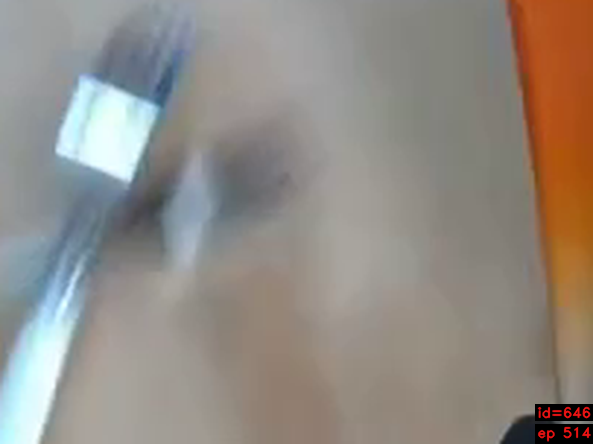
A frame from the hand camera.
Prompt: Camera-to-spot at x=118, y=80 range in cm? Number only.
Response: 30.0

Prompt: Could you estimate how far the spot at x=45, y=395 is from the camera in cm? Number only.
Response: 28.9

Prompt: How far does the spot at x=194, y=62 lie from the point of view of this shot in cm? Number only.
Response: 29.7

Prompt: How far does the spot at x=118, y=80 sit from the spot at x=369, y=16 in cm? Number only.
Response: 7.6

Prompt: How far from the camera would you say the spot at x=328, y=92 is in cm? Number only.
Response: 29.1

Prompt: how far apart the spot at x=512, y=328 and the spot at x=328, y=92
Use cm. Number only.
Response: 8.9

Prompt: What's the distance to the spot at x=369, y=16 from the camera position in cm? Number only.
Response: 29.2

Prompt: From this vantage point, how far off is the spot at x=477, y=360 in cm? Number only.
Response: 27.4

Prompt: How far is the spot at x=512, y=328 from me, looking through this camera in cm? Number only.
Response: 27.4

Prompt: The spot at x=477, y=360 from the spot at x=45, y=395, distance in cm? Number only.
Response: 12.5

